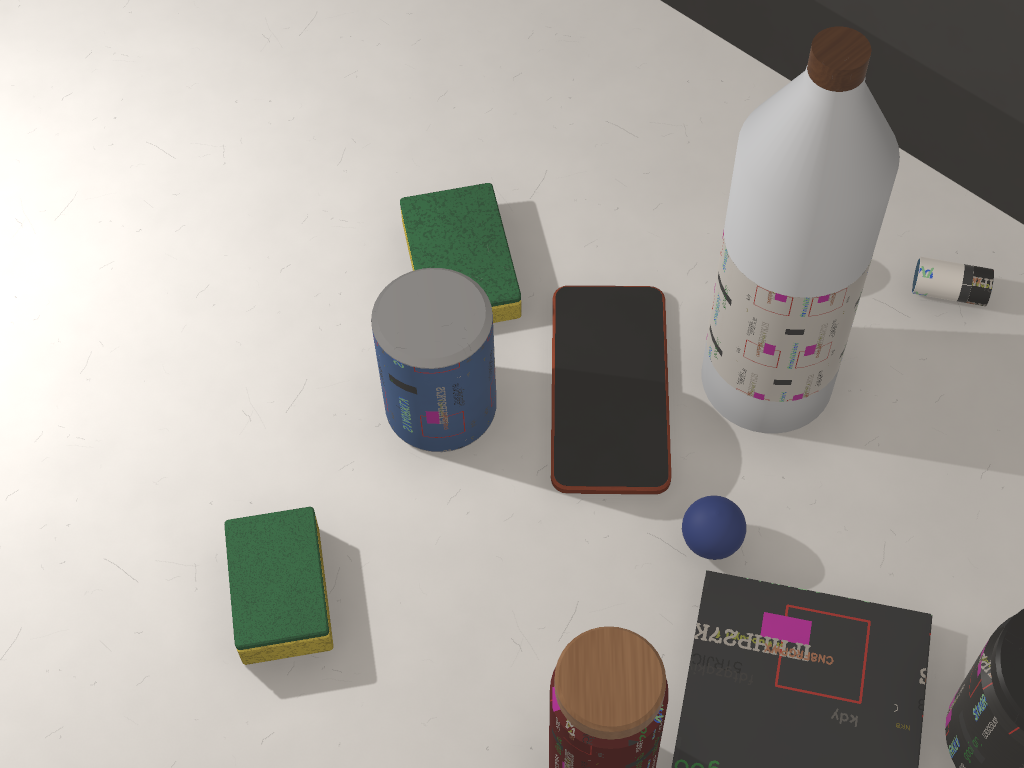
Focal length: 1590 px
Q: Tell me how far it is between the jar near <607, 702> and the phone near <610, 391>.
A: approx. 303mm
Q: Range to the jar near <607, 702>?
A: approx. 790mm
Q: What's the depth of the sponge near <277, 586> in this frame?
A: approx. 956mm
